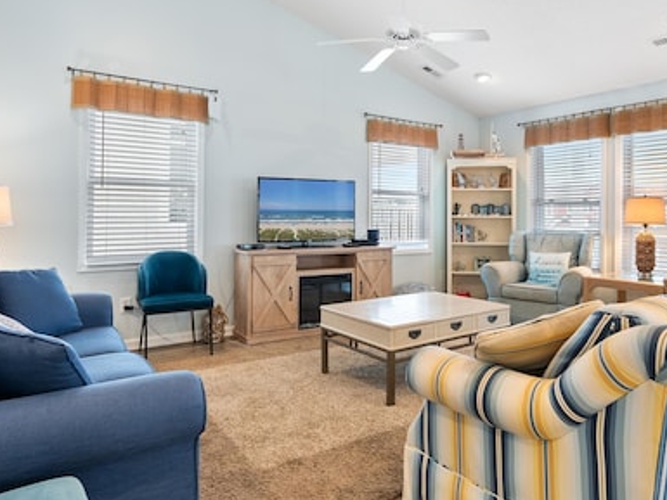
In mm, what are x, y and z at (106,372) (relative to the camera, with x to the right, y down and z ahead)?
(-969, 520, 2372)

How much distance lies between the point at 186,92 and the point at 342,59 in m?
1.75

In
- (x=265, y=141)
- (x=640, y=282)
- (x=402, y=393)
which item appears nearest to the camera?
(x=402, y=393)

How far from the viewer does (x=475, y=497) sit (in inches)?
72.5

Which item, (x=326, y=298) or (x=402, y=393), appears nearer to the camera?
(x=402, y=393)

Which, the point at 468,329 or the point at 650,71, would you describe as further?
the point at 650,71

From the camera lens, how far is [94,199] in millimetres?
4381

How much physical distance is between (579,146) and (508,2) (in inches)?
84.8

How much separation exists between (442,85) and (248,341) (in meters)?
3.58

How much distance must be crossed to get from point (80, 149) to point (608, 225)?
495cm

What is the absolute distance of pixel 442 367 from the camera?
1.86 metres

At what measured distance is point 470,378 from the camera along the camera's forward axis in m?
1.75

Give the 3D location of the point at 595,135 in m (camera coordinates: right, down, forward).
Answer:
(2.70, -1.18, 5.15)

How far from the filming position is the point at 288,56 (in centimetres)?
513

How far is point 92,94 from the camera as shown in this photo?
13.8 feet

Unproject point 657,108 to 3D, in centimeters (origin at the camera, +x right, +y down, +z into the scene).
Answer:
(305, -133, 463)

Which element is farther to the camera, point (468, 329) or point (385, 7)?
point (385, 7)

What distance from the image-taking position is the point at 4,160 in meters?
4.02

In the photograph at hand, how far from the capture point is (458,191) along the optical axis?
610cm

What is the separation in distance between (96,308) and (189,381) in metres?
1.99

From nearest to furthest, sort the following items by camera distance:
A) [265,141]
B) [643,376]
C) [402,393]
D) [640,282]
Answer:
[643,376] < [402,393] < [640,282] < [265,141]

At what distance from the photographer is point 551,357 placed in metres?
1.68

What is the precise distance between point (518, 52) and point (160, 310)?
3.85 m
